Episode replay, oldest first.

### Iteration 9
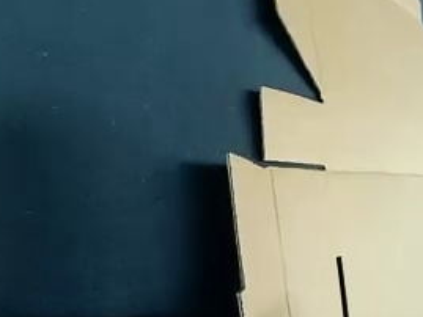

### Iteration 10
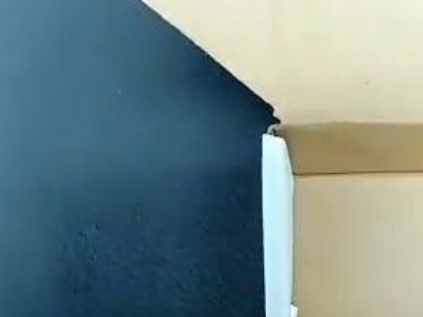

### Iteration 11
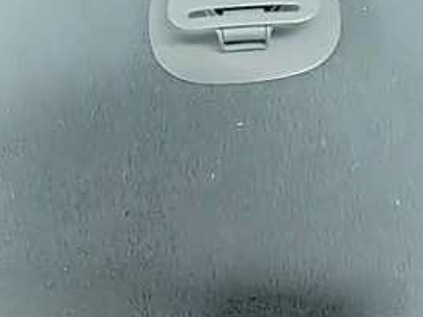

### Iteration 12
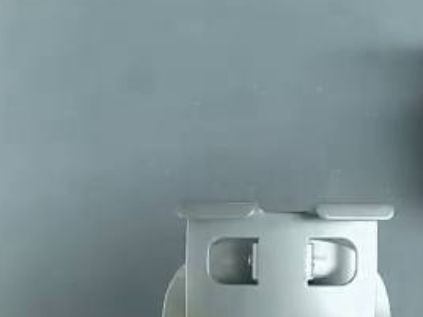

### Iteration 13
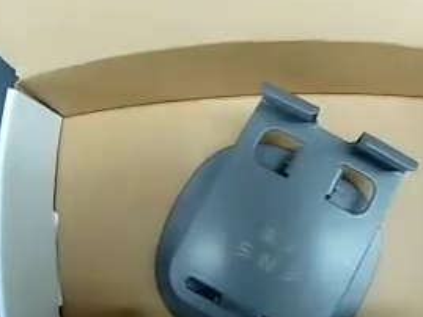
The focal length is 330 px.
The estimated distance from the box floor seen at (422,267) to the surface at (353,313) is 35 millimeters.
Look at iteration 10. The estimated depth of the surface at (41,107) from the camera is 167 millimeters.
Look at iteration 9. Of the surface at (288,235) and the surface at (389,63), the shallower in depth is the surface at (288,235).
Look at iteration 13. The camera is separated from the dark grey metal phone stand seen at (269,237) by 105 millimeters.
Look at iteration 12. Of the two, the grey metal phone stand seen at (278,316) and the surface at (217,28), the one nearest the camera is the grey metal phone stand seen at (278,316).
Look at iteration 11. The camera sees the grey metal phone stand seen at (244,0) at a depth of 118 millimeters.
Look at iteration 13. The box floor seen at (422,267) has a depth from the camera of 107 millimeters.
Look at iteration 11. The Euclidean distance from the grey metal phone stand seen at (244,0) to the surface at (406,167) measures 90 millimeters.
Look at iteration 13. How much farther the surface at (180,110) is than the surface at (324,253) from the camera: 39 millimeters.
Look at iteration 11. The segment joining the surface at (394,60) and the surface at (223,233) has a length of 100 millimeters.
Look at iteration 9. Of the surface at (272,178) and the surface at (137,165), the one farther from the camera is the surface at (272,178).
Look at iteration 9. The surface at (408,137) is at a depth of 215 millimeters.
